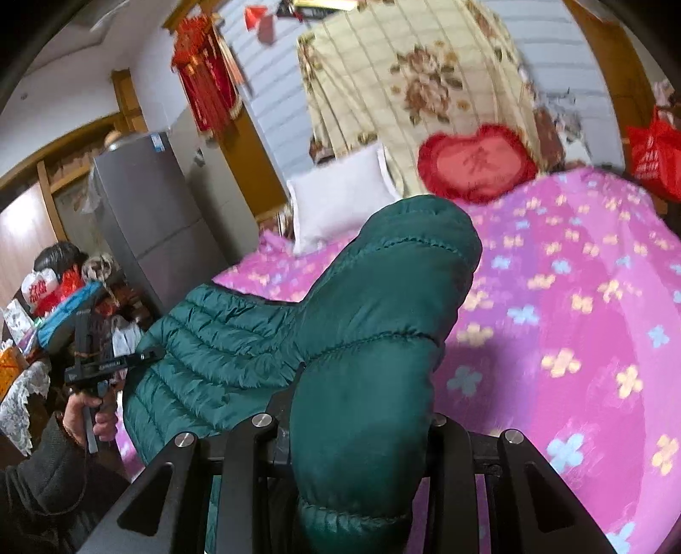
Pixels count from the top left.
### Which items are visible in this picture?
Visible items include a green quilted garment, a bed with a pink floral cover, a white pillow, a red heart-shaped cushion, a cream floral cloth, a grey refrigerator, a red hanging ornament, assorted bags, a hand holding a black device, and a black gripper.

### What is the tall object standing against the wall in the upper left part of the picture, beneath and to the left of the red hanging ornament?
It is a grey refrigerator.

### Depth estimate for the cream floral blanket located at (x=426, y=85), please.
0.70 m

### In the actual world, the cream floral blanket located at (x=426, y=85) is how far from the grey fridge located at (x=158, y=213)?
1.53 m

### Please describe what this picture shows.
A black gripper is positioned at a dark green quilted garment over a bed with a pink floral cover, while a hand at the left holds another black device near the garment in a cluttered room.

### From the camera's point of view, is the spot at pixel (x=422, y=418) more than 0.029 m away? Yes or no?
yes

